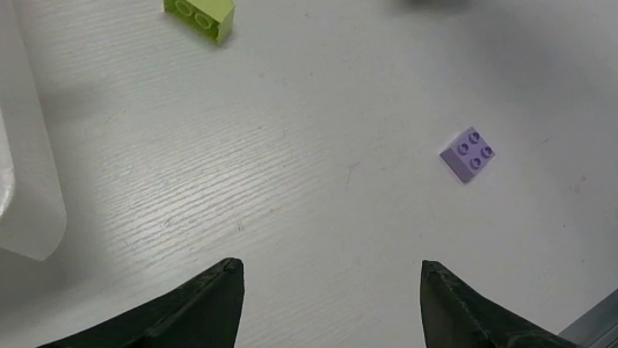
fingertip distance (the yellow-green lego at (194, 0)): 10.3 inches.
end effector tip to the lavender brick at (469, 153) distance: 10.4 inches.
